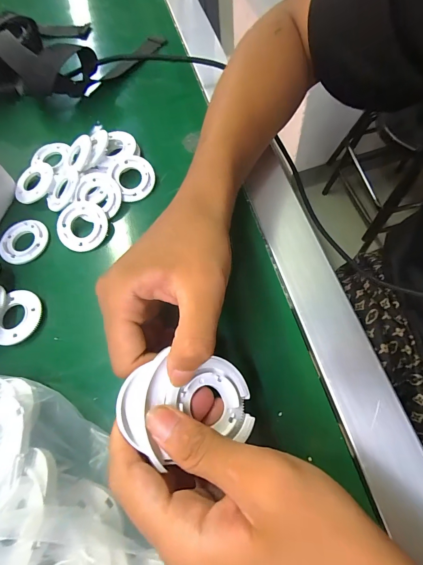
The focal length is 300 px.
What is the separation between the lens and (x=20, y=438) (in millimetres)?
168

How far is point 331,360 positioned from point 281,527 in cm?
11.4

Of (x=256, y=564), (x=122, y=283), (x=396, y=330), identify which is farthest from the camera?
(x=396, y=330)

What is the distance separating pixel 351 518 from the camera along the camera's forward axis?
0.369 feet

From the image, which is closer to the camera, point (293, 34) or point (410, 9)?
point (410, 9)

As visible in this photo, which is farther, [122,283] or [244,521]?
[122,283]

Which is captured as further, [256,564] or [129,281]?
[129,281]

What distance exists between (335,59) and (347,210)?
3.912 ft

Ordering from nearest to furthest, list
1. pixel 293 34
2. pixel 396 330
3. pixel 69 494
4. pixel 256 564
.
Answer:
pixel 256 564 → pixel 69 494 → pixel 293 34 → pixel 396 330

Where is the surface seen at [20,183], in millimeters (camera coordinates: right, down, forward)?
(-181, -94, 285)

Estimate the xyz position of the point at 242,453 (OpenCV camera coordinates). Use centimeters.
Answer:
(1.3, 7.1, 12.5)

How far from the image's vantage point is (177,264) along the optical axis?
0.16 m

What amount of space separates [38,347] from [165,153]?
207 millimetres

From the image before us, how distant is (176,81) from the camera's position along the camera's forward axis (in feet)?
1.12

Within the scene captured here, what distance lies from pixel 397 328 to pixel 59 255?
1.157ft

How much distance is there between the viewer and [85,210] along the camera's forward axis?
0.26m

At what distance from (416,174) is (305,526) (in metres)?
1.00

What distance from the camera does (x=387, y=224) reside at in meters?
1.04

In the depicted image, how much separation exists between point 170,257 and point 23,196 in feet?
0.67

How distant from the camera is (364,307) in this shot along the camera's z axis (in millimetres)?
353

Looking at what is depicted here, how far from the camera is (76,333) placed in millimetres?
232

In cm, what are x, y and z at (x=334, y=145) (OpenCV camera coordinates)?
(48.1, -53.5, 117.6)

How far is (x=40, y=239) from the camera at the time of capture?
261 millimetres
